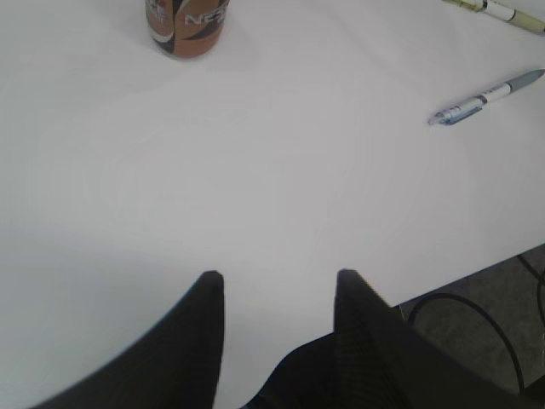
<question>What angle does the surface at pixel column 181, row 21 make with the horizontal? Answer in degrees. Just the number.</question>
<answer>88</answer>
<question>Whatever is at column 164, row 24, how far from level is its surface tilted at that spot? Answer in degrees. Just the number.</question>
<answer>90</answer>
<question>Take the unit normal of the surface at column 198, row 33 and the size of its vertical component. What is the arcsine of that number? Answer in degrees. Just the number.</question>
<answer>0</answer>
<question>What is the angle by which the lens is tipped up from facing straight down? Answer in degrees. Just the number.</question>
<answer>16</answer>
